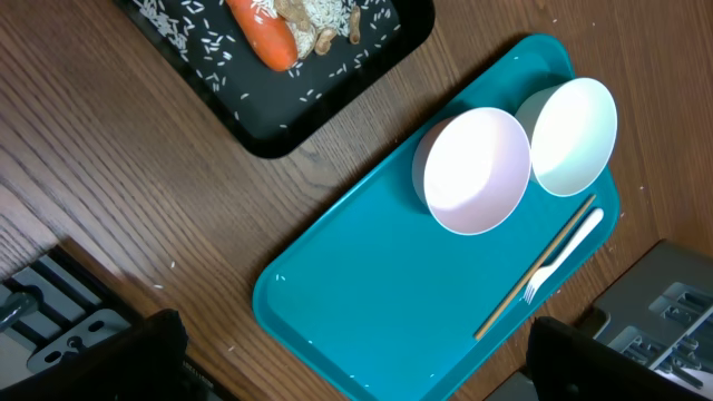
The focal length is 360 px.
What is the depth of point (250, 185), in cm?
31.1
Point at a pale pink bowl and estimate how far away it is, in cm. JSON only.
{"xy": [471, 159], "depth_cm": 36.8}
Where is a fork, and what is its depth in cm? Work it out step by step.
Position in the image: (593, 221)
Edges: (524, 298), (601, 208)
Span in pixels = √((601 − 524)² + (298 − 208)²) = 118 px
Physical span ≈ 15.5 cm
Distance = focal length × physical span ÷ span in pixels = 360 × 15.5 ÷ 118 = 47.3 cm
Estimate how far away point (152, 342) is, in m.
0.08
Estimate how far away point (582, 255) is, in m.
0.48
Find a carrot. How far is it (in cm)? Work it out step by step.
Position in the image: (271, 39)
Edges: (247, 40), (283, 20)
Span in pixels = √((283 − 247)² + (40 − 20)²) = 41 px
Physical span ≈ 3.0 cm
Distance = focal length × physical span ÷ span in pixels = 360 × 3.0 ÷ 41 = 26.3 cm
